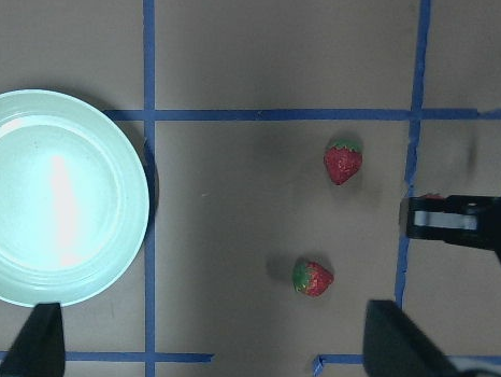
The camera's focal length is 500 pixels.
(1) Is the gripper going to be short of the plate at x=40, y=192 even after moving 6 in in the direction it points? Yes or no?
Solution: yes
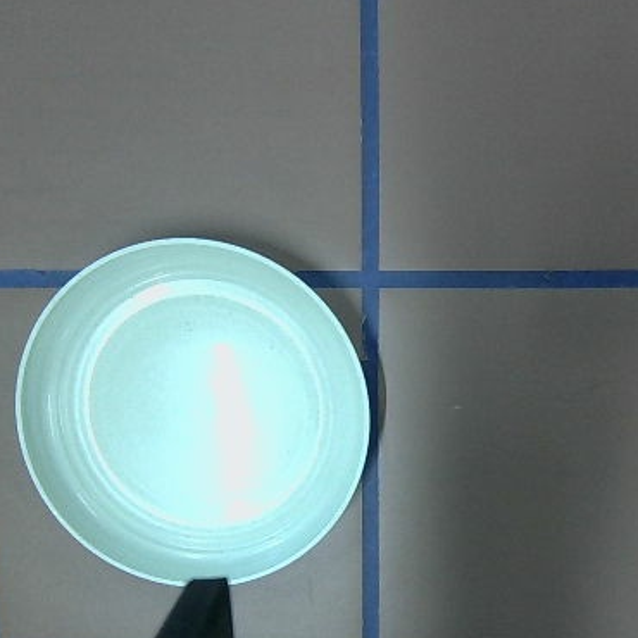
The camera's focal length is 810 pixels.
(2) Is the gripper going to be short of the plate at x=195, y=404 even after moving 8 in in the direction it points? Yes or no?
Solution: yes
